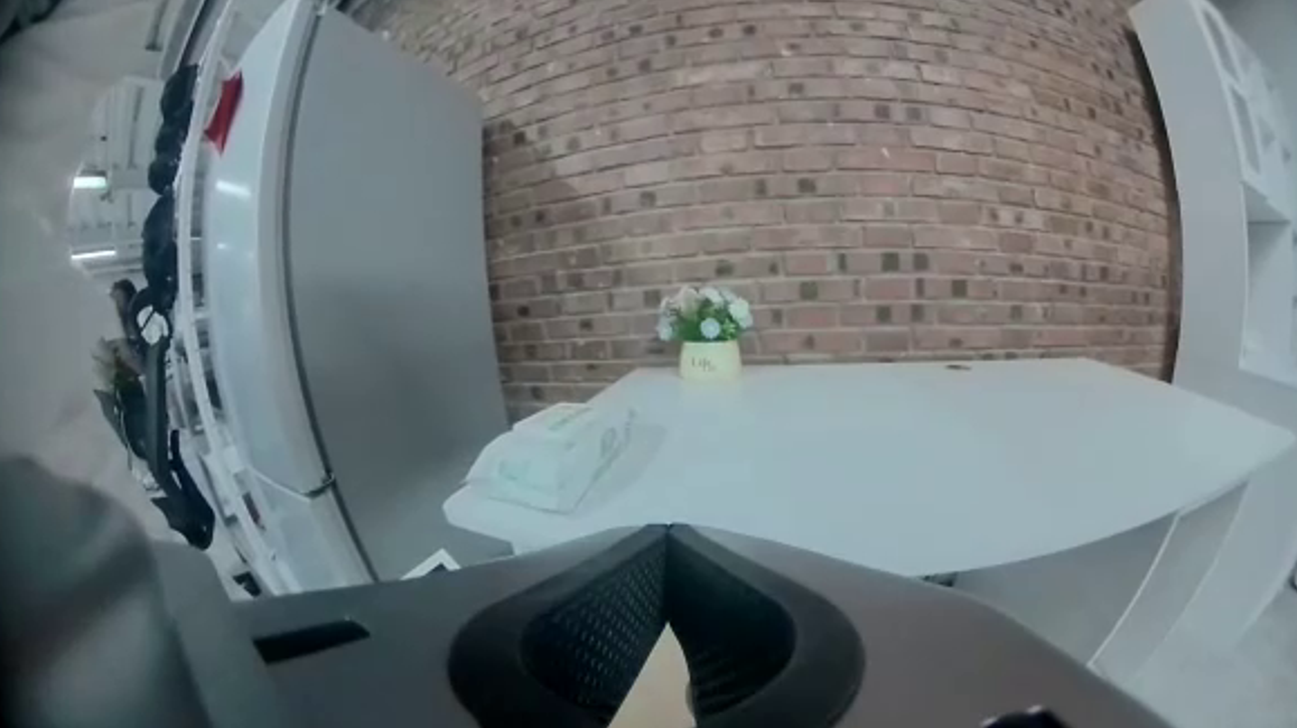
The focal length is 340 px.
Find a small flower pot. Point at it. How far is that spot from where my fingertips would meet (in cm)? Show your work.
Where the fingertips would meet: at (660, 513), depth ≈ 10.7 cm
Small flower pot: at (706, 359), depth ≈ 64.6 cm
Forward = object depth − fingertip depth = 64.6 − 10.7 = 53.9 cm
Right of the fingertips ≈ 5.5 cm
Down from the fingertips ≈ -4.3 cm
Distance = √(forward² + right² + down²) = √(53.9² + 5.5² + (-4.3)²) = 54.4 cm
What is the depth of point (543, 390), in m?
0.894
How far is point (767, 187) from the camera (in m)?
0.690
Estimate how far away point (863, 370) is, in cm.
65.9
